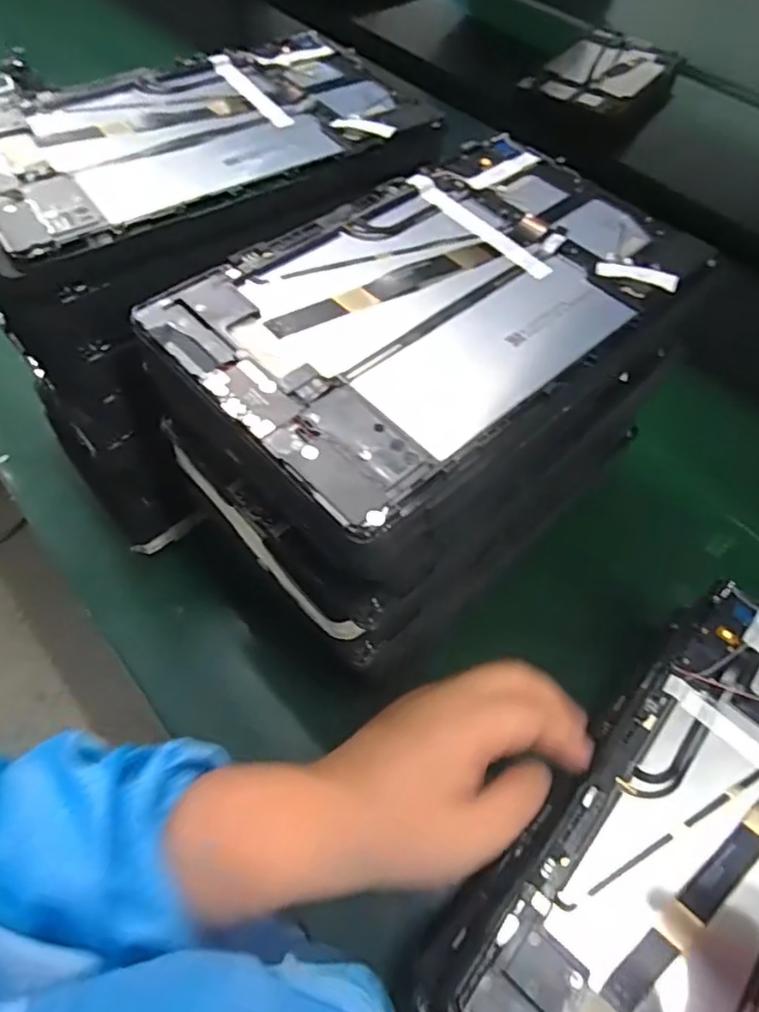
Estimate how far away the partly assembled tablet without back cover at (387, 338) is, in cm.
27.6
